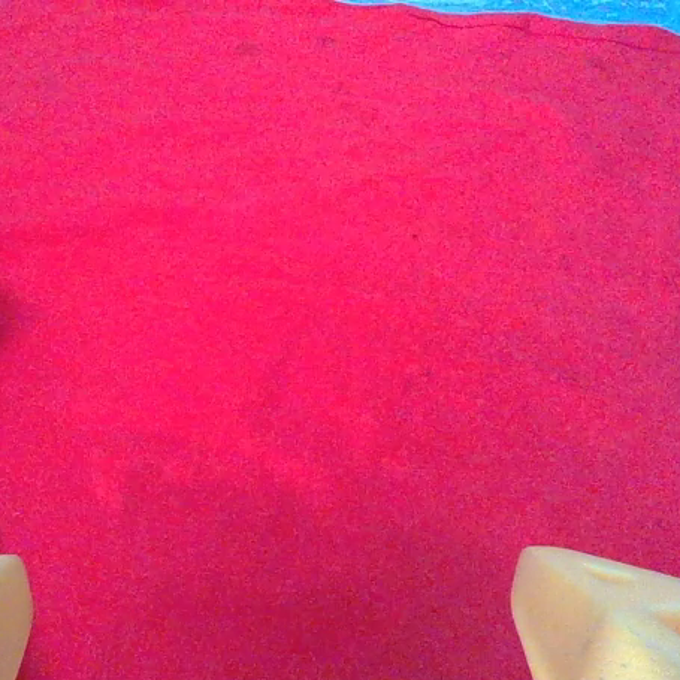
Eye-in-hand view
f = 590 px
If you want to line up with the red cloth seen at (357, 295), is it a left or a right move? Right
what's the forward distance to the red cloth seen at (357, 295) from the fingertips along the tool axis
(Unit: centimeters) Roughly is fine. 16 cm
